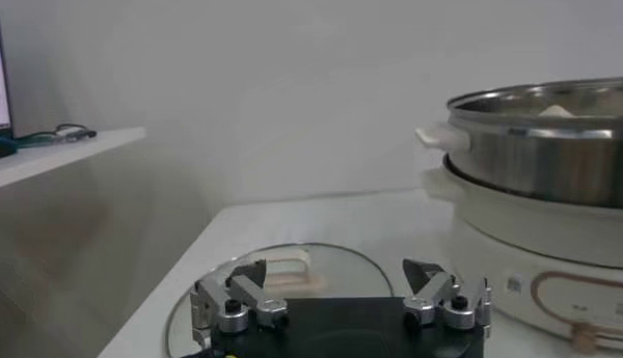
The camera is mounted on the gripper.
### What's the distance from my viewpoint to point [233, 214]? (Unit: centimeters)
73.9 cm

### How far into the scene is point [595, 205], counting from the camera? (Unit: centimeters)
25.9 cm

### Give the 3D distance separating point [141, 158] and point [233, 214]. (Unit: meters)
0.251 m

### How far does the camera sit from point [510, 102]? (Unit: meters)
0.467 m

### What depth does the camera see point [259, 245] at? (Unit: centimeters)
58.9 cm

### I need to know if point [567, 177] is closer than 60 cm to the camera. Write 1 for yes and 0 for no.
1

